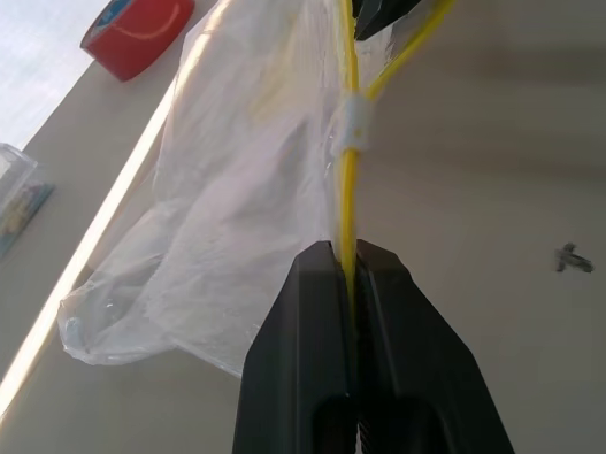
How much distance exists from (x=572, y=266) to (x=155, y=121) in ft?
0.943

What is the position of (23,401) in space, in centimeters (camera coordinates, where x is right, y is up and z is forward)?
(-14.4, -9.0, 23.2)

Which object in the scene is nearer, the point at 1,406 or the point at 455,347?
the point at 455,347

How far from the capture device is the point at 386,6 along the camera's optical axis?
137mm

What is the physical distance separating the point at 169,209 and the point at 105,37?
26.5 centimetres

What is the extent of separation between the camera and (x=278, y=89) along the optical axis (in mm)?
215

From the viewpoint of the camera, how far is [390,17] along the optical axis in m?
0.141

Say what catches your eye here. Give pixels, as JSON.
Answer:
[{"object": "yellow strip", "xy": [352, 71]}]

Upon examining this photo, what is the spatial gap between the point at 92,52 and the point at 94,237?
8.95 inches

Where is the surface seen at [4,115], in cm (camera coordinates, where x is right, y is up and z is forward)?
(-47.5, 17.8, 70.5)

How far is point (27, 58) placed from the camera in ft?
2.294

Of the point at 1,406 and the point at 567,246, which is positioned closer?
the point at 567,246

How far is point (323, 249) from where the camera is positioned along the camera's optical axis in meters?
0.087

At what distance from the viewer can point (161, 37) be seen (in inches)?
16.17

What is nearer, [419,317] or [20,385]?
[419,317]

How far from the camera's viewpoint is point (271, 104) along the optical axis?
0.704 feet

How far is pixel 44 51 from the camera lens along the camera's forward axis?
2.331 ft

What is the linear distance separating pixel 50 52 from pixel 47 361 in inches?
25.81
